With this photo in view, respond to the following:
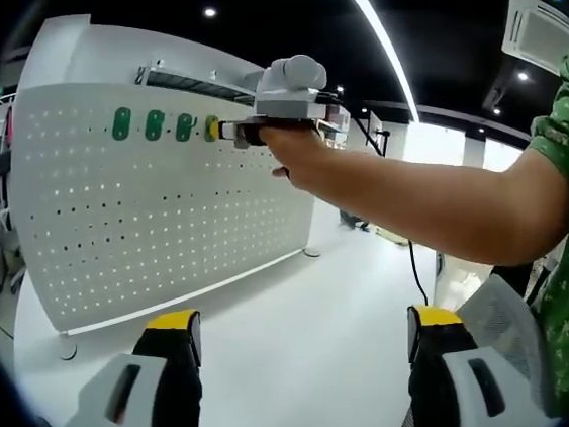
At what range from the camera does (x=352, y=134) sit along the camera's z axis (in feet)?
17.679

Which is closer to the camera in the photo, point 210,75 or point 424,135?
point 210,75

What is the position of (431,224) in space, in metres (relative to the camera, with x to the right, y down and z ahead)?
(0.135, 0.010, 0.164)

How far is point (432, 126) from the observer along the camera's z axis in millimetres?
4396

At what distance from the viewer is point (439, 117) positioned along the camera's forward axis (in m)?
4.093

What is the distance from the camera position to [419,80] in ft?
9.583

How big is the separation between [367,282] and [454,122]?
236.59 inches

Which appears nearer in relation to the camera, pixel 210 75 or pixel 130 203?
pixel 130 203

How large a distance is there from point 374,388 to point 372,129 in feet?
7.126

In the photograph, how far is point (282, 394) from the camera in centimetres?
21.0

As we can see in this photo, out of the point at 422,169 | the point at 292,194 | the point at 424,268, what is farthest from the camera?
the point at 424,268

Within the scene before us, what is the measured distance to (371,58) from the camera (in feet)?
8.725

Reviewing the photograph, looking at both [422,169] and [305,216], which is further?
[305,216]

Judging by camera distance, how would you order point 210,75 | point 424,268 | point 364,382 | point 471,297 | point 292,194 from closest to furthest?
point 364,382 → point 471,297 → point 292,194 → point 424,268 → point 210,75

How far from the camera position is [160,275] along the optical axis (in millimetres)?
319

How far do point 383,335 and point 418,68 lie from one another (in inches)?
161.70

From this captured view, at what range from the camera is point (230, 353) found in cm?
26.9

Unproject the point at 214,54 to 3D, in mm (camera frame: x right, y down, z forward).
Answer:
(-1055, -2270, 2331)

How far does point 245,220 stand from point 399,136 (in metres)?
5.956

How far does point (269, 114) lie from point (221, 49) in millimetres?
3283

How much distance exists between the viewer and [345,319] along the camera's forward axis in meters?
0.377

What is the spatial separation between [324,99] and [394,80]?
4435 millimetres

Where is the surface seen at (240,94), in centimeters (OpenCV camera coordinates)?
(-62.1, -158.1, 251.1)
